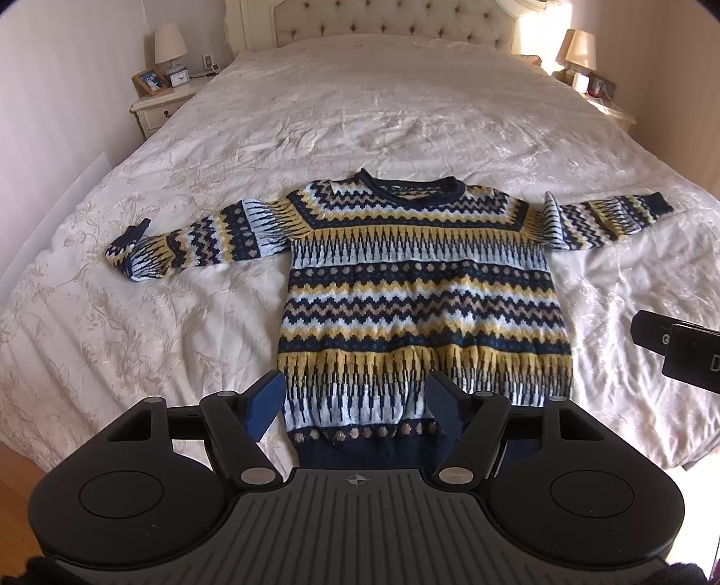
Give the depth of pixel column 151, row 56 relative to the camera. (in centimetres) Pixel column 151, row 56 sits about 128.9cm away.
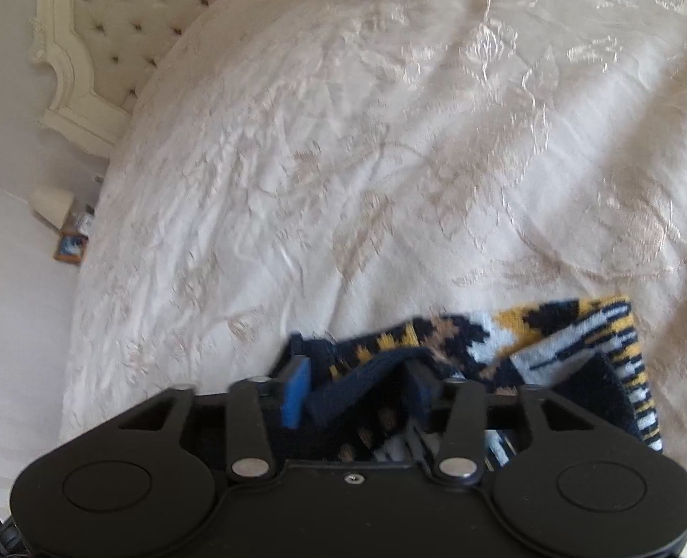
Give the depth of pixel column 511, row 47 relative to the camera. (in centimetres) Pixel column 511, row 47 sits about 19.1cm away.
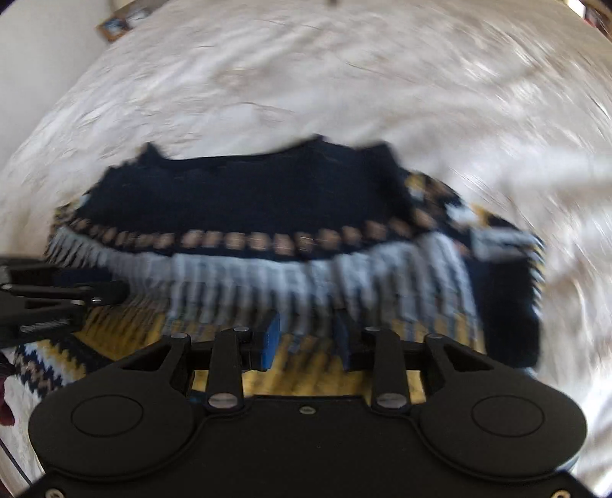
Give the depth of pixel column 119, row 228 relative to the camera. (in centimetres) Pixel column 119, row 228 sits about 20.6cm away.
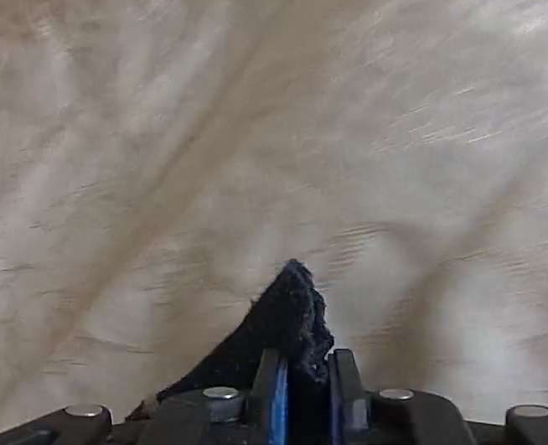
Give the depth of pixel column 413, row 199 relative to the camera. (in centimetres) Pixel column 413, row 199 sits about 20.2cm away.
